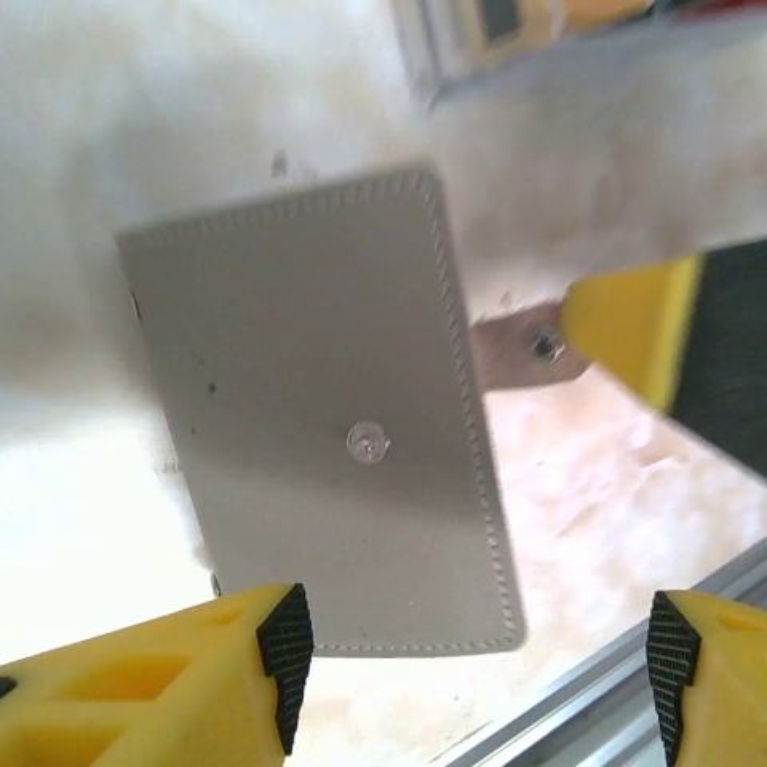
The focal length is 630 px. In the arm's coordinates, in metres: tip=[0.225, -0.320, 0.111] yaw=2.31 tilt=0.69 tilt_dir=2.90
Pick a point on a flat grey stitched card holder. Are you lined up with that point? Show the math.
Flat grey stitched card holder: pixel (318, 430)
Going straight down, the gripper lands at: (329, 518)
Gap right in the image ~ -0.002 m
Gap up in the image ~ 0.021 m
Image right, in the arm's axes = (cos(yaw), sin(yaw)) = (cos(2.31), sin(2.31)) = (-0.674, 0.739)
Image up, in the arm's axes = (-sin(yaw), cos(yaw)) = (-0.739, -0.674)
Move = gap right * image right + gap up * image up = -0.002 * (-0.674, 0.739) + 0.021 * (-0.739, -0.674) = (-0.014, -0.016) m
New position = tip + move = (0.225, -0.320) + (-0.014, -0.016) = (0.211, -0.336) m
Length of the move = sqrt((-0.014)**2 + (-0.016)**2) = 0.021 m
Lined up (within 0.02 m)? 0.021 >= 0.02, so no
